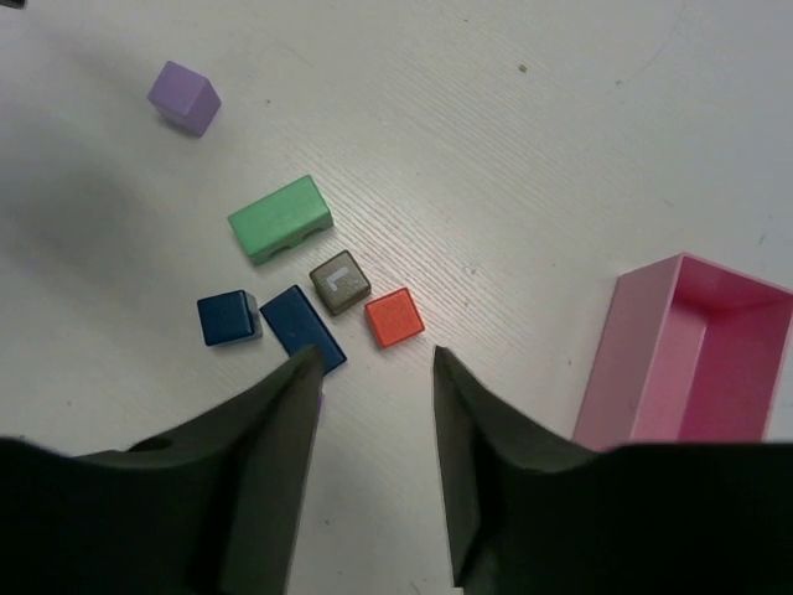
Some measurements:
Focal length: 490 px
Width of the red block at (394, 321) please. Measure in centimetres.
~3 cm.
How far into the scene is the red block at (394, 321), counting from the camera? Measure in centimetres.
~30 cm.
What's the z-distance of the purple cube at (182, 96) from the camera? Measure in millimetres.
~309 mm.
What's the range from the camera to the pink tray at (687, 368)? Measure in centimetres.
~34 cm.
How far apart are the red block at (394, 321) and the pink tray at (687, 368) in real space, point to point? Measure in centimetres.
~21 cm.
